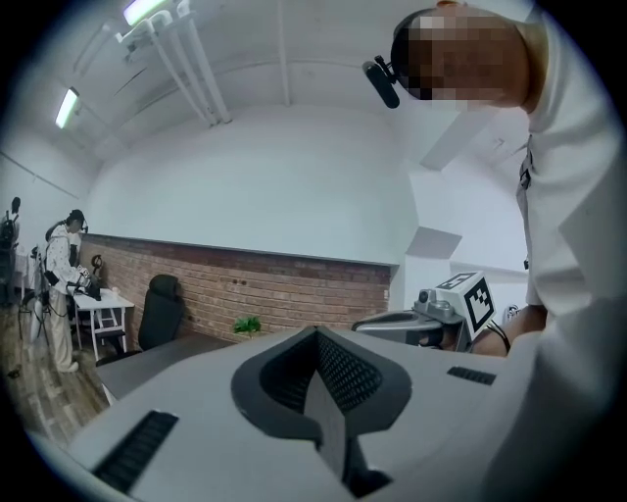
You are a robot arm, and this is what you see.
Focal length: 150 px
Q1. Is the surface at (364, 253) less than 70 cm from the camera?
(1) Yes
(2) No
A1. (2)

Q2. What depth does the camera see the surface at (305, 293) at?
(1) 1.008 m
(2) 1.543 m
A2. (1)

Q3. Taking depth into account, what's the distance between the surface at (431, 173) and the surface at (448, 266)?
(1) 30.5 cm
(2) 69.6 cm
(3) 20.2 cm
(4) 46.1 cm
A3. (2)

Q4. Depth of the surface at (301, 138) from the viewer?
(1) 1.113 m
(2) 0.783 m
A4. (1)

